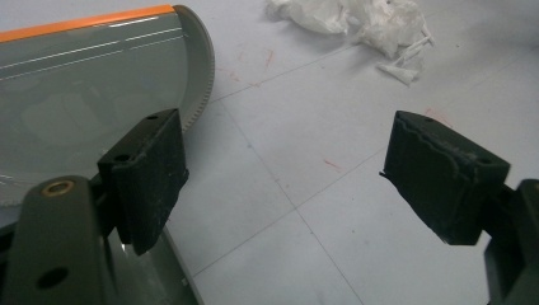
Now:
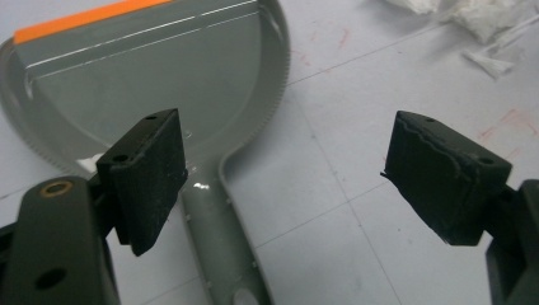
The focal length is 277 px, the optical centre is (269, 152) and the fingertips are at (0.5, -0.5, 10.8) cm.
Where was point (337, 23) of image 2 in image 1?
[262, 45]
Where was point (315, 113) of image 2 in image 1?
[249, 124]
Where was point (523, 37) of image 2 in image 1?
[419, 52]
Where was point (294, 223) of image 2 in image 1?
[238, 239]
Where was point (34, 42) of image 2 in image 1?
out of view
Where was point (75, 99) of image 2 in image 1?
out of view
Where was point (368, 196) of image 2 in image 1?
[315, 200]
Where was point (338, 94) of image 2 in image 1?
[271, 105]
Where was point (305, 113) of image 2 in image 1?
[239, 124]
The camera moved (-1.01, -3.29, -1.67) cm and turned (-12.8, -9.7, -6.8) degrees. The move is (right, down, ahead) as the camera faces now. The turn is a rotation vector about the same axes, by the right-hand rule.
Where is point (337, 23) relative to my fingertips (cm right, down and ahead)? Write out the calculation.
In image 1: (262, 45)
Lens distortion: small
Without the rotation = (262, 45) rotated by (12.8, 9.7, 6.8) degrees = (330, -34)
Disparity in y = -34 - 23 = -57 px
Pixels from centre = -34 - 152 = -186 px
Depth = (focal length × move down - pixels from centre × move ahead) / disparity = (277 × (-3.29) - (-186) × (-1.67)) / (-57) = (-911.33 - 310.62) / (-57) = -1221.95 / (-57) = 21.4 cm
Right of the camera = (x - centre x) × depth / focal length = (337 - 269) × 21.4 / 277 = 5.3 cm
Down from the camera = (y - centre y) × depth / focal length = (23 - 152) × 21.4 / 277 = -10.0 cm
From the fingertips = (right, down, depth) - fingertips = (5.3, -10.0, 21.4) - (0.5, -0.5, 10.8) = (4.8, -9.5, 10.6) cm
Between the fingers? no
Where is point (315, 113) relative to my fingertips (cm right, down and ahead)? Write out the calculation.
In image 1: (249, 124)
Lens distortion: small
Without the rotation = (249, 124) rotated by (12.8, 9.7, 6.8) degrees = (304, 59)
Disparity in y = 59 - 113 = -54 px
Pixels from centre = 59 - 152 = -93 px
Depth = (focal length × move down - pixels from centre × move ahead) / disparity = (277 × (-3.29) - (-93) × (-1.67)) / (-54) = (-911.33 - 155.31) / (-54) = -1066.64 / (-54) = 19.8 cm
Right of the camera = (x - centre x) × depth / focal length = (315 - 269) × 19.8 / 277 = 3.3 cm
Down from the camera = (y - centre y) × depth / focal length = (113 - 152) × 19.8 / 277 = -2.8 cm
From the fingertips = (right, down, depth) - fingertips = (3.3, -2.8, 19.8) - (0.5, -0.5, 10.8) = (2.8, -2.3, 9.0) cm
Between the fingers? no
